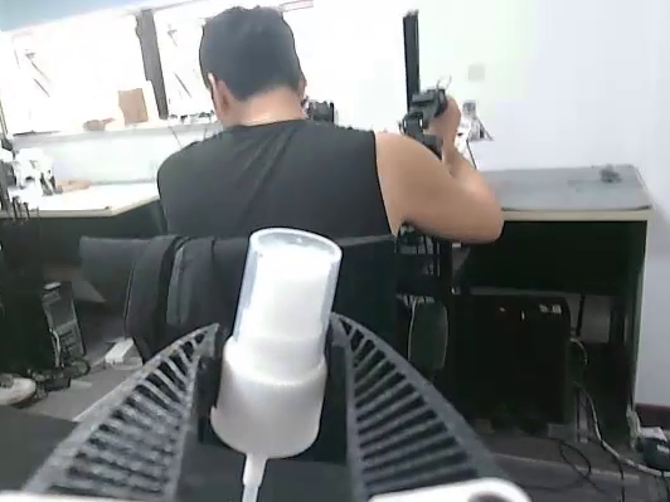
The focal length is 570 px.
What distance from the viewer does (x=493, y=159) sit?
1684 millimetres

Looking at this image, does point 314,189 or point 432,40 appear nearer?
point 314,189

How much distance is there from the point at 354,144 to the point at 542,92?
0.995 meters

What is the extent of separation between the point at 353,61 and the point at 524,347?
1.013 metres

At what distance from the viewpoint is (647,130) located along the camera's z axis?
1448 millimetres

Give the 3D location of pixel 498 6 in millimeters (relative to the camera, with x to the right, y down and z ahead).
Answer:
(440, -661, 1556)

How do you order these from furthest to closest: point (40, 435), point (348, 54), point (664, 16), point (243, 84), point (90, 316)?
1. point (90, 316)
2. point (348, 54)
3. point (664, 16)
4. point (243, 84)
5. point (40, 435)

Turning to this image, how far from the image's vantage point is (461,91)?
167.7 centimetres

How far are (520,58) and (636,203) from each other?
53.4cm

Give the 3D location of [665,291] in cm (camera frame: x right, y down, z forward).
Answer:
(83.1, 10.0, 149.4)

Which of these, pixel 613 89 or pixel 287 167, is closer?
pixel 287 167

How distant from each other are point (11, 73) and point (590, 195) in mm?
2635

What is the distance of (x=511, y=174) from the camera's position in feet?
5.270

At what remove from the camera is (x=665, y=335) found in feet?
5.009

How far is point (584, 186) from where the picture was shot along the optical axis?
1417 mm

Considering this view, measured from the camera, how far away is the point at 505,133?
1.644 m

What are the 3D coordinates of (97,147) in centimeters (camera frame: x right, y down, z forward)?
(-110.6, -48.1, 260.8)

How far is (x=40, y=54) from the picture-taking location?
2622mm

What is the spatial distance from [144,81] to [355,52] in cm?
108.5

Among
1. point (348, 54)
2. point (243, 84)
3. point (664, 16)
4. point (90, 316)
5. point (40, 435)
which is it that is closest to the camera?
point (40, 435)

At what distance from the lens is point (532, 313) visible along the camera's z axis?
1471 millimetres

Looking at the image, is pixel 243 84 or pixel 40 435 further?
pixel 243 84

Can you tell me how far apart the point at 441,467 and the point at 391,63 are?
179.6cm
